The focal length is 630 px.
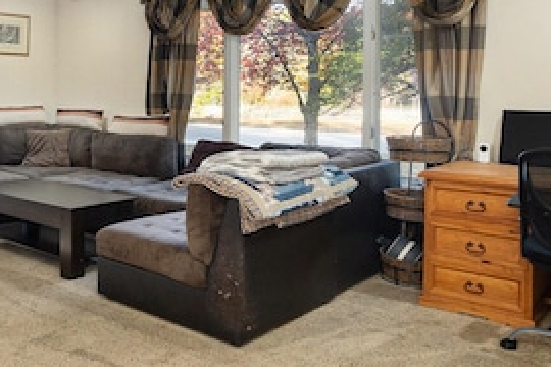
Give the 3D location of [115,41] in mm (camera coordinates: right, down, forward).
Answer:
(-1649, -1458, 6162)

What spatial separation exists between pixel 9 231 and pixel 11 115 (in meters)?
1.74

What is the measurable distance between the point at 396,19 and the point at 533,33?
2.99ft

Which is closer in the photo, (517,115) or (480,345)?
(480,345)

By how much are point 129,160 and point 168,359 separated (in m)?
2.92

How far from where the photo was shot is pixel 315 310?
3.70 meters

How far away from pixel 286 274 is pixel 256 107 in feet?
7.53

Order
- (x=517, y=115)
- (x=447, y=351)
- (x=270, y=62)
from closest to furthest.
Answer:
(x=447, y=351)
(x=517, y=115)
(x=270, y=62)

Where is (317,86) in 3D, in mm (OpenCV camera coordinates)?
(308, -779, 5032)

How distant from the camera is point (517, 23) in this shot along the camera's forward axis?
4134 millimetres

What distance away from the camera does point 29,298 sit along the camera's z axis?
11.7ft

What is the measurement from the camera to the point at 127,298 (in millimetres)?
3541

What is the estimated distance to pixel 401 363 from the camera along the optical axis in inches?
122

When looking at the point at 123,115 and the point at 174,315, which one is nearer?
the point at 174,315

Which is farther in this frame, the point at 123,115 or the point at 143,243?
the point at 123,115

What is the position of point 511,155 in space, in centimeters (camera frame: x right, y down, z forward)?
(139, -20, 416)

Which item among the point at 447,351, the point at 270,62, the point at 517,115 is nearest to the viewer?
the point at 447,351

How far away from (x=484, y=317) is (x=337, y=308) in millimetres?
761

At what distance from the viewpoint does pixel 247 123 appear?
550cm

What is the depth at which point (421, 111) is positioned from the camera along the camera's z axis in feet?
14.9

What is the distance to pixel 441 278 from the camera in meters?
3.87

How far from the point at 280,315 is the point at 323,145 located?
1891 millimetres

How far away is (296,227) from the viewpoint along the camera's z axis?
137 inches
